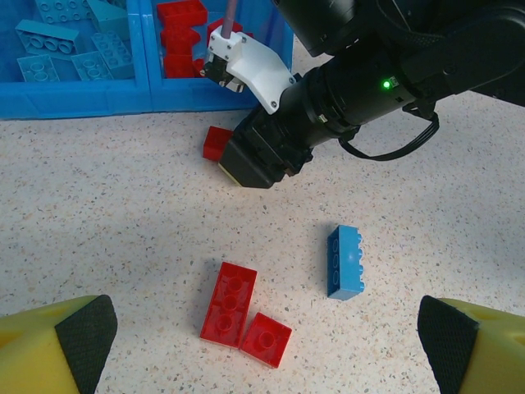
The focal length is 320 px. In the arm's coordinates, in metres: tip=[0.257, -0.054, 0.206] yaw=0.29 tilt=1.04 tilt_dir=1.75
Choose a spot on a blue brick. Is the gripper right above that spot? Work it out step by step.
Blue brick: at (344, 261)
Spot straight below the gripper: (220, 365)
Error right in the image ~ 0.104 m
Error up in the image ~ 0.085 m
Image right, in the arm's axes = (cos(yaw), sin(yaw)) = (cos(0.29), sin(0.29)) = (0.958, 0.286)
Image up, in the arm's axes = (-sin(yaw), cos(yaw)) = (-0.286, 0.958)
Move = error right * image right + error up * image up = 0.104 * (0.958, 0.286) + 0.085 * (-0.286, 0.958) = (0.075, 0.111) m
New position = tip + move = (0.257, -0.054) + (0.075, 0.111) = (0.332, 0.057) m
Distance to move = sqrt(0.075**2 + 0.111**2) = 0.134 m
Lined up (within 0.02 m)? 0.134 >= 0.02, so no
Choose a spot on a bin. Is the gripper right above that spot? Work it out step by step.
Bin: at (148, 57)
Spot straight below the gripper: (220, 365)
Error right in the image ~ -0.096 m
Error up in the image ~ 0.250 m
Image right, in the arm's axes = (cos(yaw), sin(yaw)) = (cos(0.29), sin(0.29)) = (0.958, 0.286)
Image up, in the arm's axes = (-sin(yaw), cos(yaw)) = (-0.286, 0.958)
Move = error right * image right + error up * image up = -0.096 * (0.958, 0.286) + 0.250 * (-0.286, 0.958) = (-0.163, 0.212) m
New position = tip + move = (0.257, -0.054) + (-0.163, 0.212) = (0.094, 0.158) m
Distance to move = sqrt((-0.163)**2 + 0.212**2) = 0.267 m
Lined up (within 0.02 m)? 0.267 >= 0.02, so no
